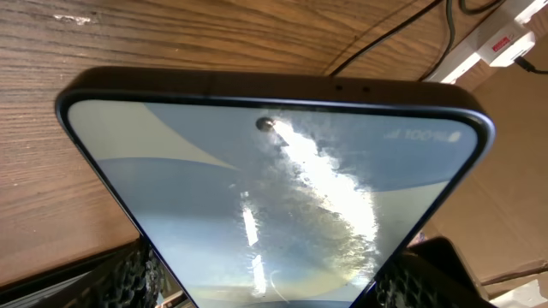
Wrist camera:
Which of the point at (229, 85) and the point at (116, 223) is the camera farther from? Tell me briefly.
The point at (116, 223) lies farther out.

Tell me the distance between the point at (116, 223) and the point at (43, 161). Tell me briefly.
Somewhere around 6.2 inches.

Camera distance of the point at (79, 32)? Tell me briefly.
It's 5.0 inches away.

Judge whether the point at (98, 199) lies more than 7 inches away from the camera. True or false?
true

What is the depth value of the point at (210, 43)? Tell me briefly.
Roughly 6.6 inches.

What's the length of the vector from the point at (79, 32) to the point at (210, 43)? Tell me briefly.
It comes to 2.6 inches.

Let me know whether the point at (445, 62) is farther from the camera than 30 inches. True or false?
false

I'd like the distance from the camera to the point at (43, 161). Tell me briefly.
Maybe 7.1 inches.

